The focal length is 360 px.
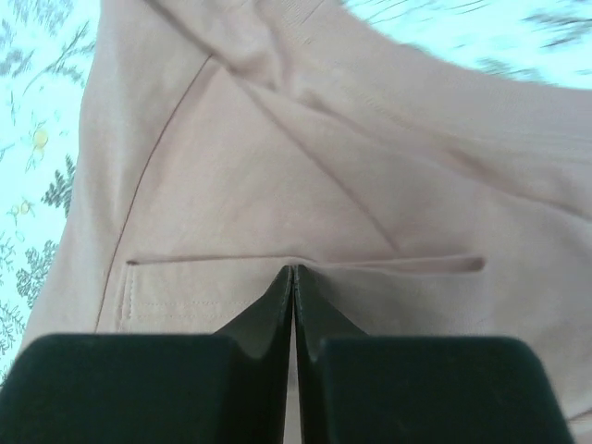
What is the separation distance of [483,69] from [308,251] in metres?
0.097

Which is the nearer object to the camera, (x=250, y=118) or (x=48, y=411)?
(x=48, y=411)

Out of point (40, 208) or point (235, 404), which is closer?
point (235, 404)

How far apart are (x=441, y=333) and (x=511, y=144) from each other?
7.5 cm

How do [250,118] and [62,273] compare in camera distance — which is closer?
[250,118]

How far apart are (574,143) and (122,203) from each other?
195 mm

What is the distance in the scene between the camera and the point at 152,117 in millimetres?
179

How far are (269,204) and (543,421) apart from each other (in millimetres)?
139

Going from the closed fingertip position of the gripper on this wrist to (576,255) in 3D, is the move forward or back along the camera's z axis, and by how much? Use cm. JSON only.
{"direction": "back", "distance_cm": 2.6}

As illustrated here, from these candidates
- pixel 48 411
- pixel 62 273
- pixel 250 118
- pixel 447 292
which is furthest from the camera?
pixel 62 273

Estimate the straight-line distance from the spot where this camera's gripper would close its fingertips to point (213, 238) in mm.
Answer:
46

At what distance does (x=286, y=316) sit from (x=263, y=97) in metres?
0.109

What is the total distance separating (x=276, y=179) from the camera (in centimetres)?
16.1

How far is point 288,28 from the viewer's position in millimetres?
161

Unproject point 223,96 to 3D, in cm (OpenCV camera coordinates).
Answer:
(-3.4, -6.1, 17.0)

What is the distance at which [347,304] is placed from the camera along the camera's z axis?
0.149 m

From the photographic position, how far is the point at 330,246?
5.99 inches

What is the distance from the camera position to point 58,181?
0.209 m

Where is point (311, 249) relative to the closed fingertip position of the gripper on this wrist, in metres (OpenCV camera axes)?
(0.008, -0.009, 0.006)

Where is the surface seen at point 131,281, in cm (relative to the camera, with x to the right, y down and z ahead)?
(-8.3, 2.8, 18.3)

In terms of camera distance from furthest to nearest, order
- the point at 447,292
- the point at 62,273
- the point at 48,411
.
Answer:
the point at 62,273, the point at 447,292, the point at 48,411

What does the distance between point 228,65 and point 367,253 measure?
10.8cm

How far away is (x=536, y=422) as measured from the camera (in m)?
0.029

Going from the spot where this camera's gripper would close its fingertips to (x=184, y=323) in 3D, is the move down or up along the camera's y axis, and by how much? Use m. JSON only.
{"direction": "down", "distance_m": 0.028}

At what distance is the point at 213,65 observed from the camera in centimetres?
17.2

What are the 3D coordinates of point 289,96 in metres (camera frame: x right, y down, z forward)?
(-0.003, -0.057, 0.160)

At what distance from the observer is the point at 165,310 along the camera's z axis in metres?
0.178
